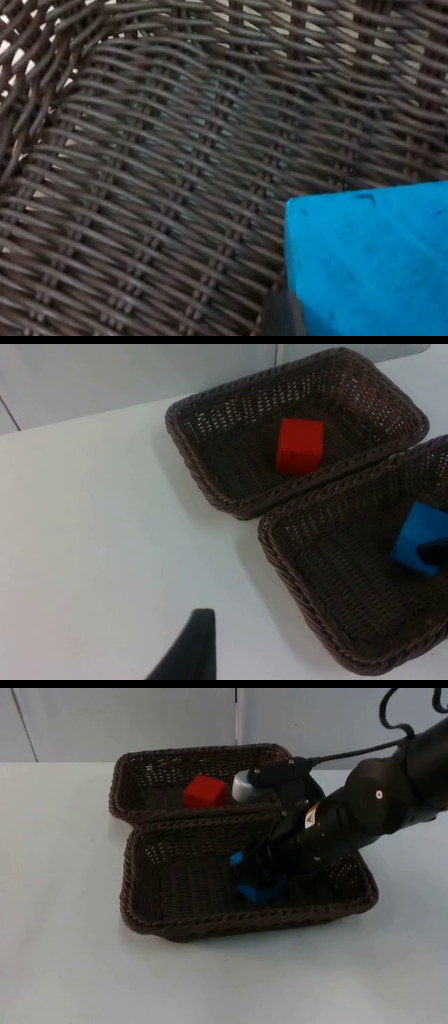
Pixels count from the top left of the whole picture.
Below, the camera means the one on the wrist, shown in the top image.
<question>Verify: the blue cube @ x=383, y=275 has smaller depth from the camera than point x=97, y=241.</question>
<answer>yes</answer>
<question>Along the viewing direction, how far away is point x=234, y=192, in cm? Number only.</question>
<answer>16.9</answer>
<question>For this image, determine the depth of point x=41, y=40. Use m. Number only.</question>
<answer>0.181</answer>
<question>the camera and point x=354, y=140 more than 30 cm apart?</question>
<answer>no</answer>
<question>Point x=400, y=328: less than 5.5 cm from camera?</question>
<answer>no</answer>
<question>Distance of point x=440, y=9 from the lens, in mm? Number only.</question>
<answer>146</answer>
